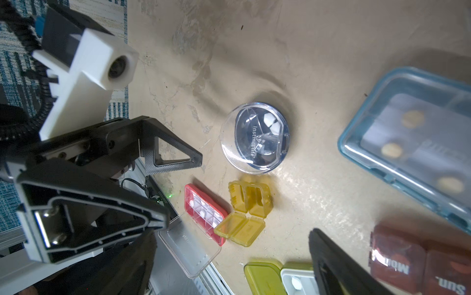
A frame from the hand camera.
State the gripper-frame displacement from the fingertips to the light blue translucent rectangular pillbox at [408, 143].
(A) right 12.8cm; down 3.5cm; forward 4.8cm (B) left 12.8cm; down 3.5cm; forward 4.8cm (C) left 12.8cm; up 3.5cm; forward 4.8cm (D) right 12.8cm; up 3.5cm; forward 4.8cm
D
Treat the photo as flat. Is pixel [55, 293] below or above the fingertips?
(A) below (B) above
A
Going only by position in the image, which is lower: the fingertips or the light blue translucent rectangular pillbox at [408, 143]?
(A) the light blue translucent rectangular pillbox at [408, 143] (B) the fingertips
B
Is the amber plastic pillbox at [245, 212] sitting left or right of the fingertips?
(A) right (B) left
A
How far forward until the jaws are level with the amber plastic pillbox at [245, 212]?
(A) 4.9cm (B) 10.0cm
B
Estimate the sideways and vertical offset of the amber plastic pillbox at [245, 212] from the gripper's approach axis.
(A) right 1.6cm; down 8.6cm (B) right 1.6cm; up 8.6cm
A
